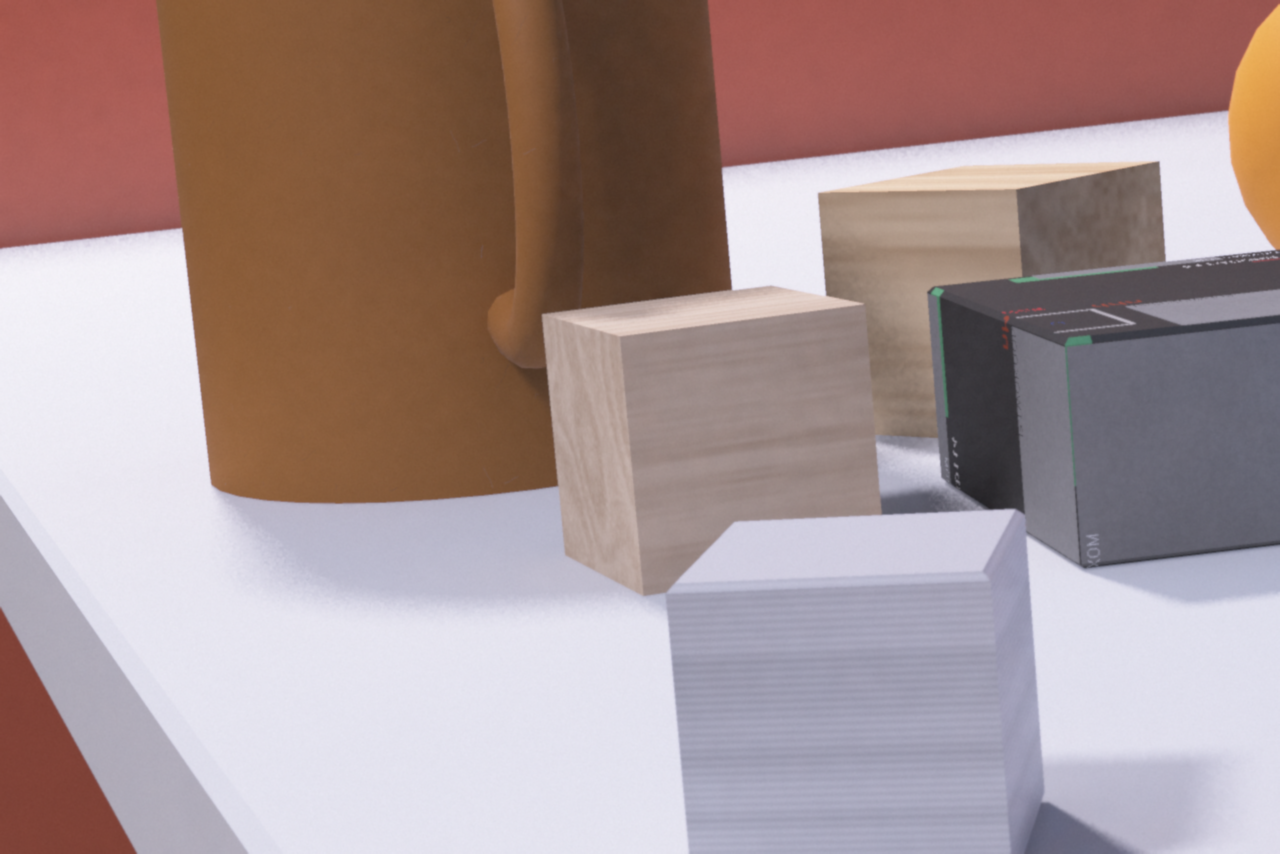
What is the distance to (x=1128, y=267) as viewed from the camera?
1.458 feet

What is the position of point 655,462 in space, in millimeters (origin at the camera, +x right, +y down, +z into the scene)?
(2, 5, 386)

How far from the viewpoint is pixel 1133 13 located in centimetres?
118.3

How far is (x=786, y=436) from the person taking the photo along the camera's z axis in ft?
1.28

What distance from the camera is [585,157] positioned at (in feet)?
1.55

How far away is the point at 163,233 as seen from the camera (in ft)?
3.50

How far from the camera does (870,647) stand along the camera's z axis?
254 millimetres

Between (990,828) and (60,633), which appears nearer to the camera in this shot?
(990,828)

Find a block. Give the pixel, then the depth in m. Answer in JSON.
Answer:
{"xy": [859, 687], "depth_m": 0.255}

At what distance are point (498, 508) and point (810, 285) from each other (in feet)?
0.90

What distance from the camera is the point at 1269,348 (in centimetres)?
37.9

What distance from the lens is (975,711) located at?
0.830 feet

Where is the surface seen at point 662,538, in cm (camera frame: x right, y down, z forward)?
(0.3, 1.4, 38.7)

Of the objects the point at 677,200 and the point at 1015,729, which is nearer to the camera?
the point at 1015,729

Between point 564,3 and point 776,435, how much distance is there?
0.10m

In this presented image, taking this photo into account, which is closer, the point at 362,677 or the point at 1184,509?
the point at 362,677

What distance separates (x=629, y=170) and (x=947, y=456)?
73 millimetres
